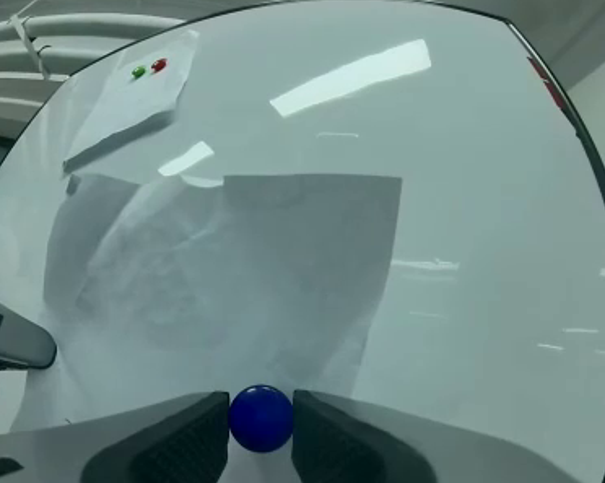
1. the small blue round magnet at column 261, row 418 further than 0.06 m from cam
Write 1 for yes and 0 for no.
1
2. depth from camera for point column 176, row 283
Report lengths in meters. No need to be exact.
0.15 m
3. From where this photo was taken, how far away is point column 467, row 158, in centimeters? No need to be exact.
17 cm
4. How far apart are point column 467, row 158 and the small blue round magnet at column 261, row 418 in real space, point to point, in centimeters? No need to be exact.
22 cm
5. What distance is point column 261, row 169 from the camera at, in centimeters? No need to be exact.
19 cm
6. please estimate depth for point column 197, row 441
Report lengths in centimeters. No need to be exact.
7 cm
